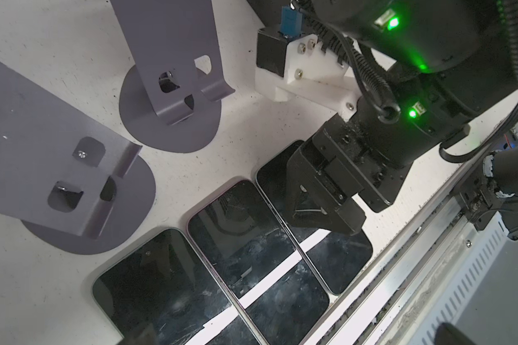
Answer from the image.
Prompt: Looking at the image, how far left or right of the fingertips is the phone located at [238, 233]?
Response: Left: 0.041 meters

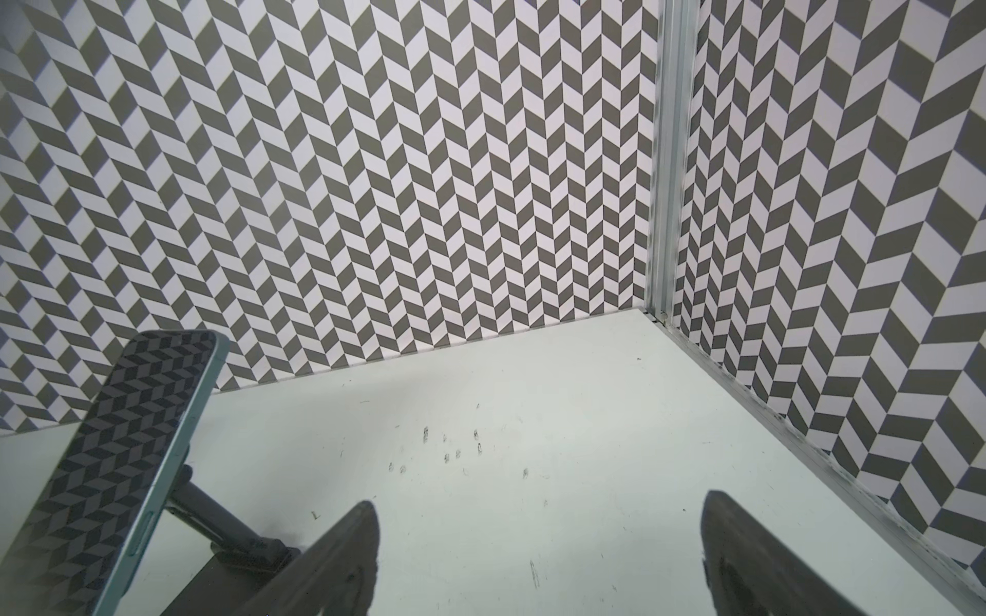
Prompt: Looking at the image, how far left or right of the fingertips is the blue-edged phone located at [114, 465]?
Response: Left: 0.203 meters

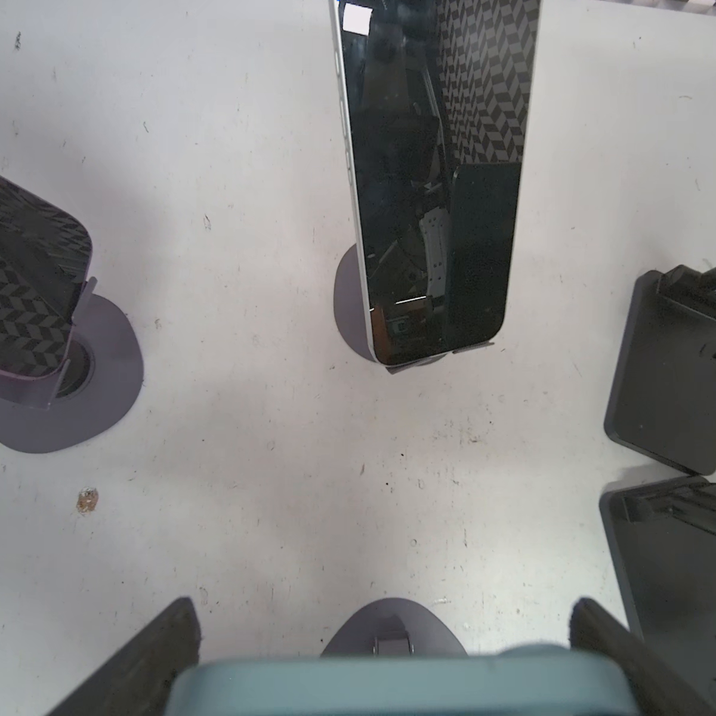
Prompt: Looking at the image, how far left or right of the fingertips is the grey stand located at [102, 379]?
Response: Left: 0.149 meters

